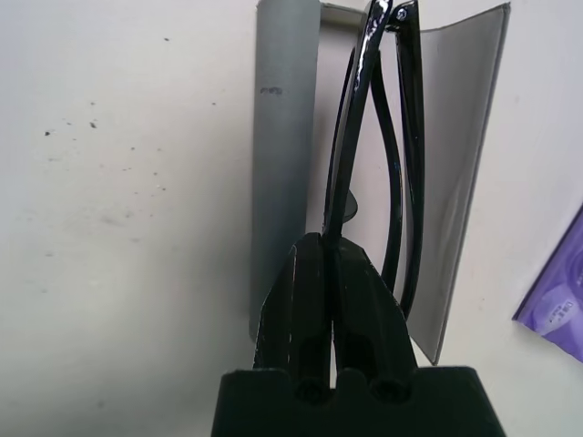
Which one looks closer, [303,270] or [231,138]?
[303,270]

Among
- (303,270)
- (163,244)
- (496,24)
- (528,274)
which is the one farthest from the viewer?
(528,274)

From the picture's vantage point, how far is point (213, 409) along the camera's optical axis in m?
0.20

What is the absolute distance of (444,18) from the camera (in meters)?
0.17

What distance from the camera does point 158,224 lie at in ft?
0.54

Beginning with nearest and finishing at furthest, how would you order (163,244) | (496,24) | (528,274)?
(496,24), (163,244), (528,274)

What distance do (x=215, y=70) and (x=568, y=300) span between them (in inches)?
9.73

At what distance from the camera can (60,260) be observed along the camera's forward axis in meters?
0.16

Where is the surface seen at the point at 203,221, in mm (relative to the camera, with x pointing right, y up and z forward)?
(-39, -2, 169)

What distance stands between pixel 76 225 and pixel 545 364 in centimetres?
33.7

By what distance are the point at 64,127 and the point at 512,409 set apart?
35.7 centimetres

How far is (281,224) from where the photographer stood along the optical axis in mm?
157

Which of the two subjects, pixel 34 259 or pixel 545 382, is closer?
pixel 34 259

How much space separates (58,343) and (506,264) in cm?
26.1

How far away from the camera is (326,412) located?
57 millimetres

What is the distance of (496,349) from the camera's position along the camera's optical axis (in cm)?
25.7

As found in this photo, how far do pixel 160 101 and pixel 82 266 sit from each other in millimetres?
80

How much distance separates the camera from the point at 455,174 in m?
0.16

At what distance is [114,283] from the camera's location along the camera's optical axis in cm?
16.5

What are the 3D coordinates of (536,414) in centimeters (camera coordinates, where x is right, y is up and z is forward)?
(20.7, -16.4, 29.5)

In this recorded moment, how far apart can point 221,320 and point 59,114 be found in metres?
0.12

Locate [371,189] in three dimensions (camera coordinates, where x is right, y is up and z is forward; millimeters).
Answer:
(44, 14, 187)

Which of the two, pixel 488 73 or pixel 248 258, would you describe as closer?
pixel 488 73
